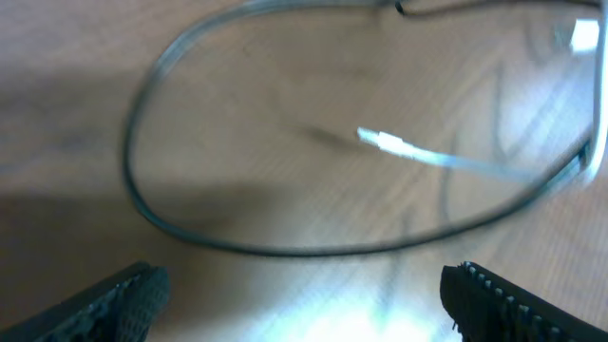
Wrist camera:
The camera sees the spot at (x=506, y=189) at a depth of 0.257 meters.
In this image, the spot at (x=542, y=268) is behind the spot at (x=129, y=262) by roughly 0.078 meters.
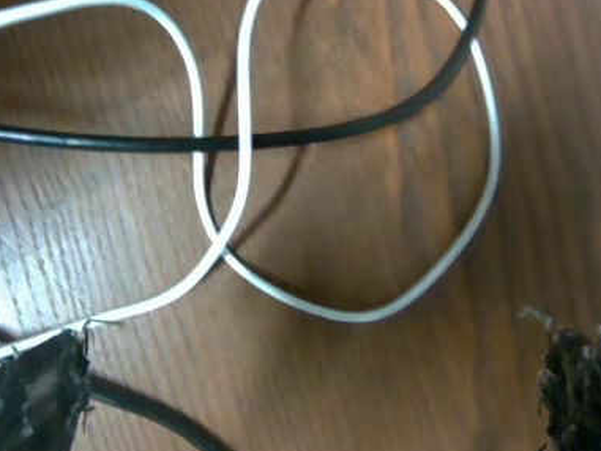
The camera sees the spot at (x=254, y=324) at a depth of 0.181 meters.
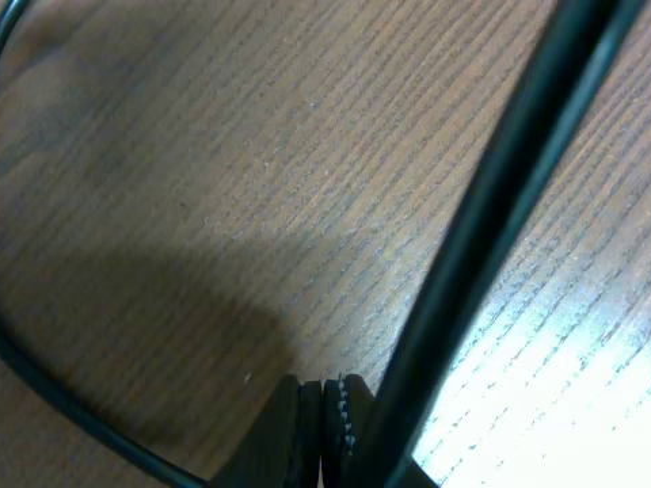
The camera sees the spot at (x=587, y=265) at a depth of 0.124 meters.
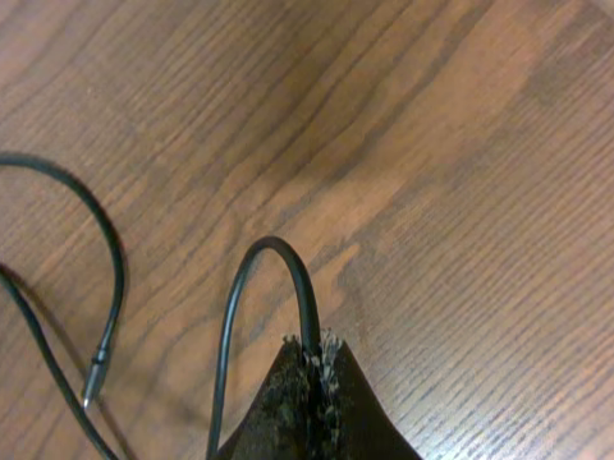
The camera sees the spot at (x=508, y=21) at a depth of 0.192 meters.
